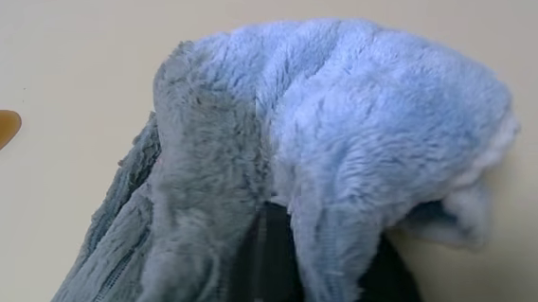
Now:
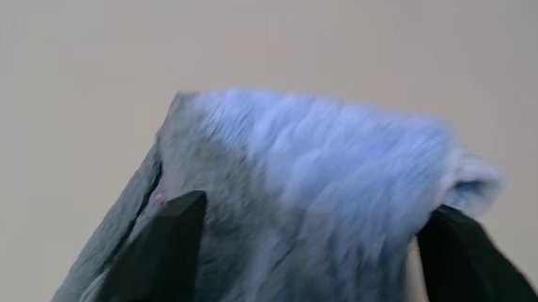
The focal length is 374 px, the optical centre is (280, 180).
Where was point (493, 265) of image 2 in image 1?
on the gripper
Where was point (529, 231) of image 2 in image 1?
out of view
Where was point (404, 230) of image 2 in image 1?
moved
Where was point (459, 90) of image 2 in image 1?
out of view
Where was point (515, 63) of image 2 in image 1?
out of view
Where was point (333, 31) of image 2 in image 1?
out of view
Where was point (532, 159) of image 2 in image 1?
out of view
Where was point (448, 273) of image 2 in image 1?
on the gripper
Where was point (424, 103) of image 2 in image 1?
out of view
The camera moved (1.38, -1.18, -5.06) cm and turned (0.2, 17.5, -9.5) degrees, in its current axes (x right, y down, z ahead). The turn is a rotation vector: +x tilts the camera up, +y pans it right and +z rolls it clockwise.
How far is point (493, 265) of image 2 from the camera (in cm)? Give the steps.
Match in image 1: it moves with the camera, so can't triangulate
Depth ≈ 8.8 cm
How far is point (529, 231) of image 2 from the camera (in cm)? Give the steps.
Match in image 1: out of view, so can't triangulate
Depth ≈ 20.3 cm
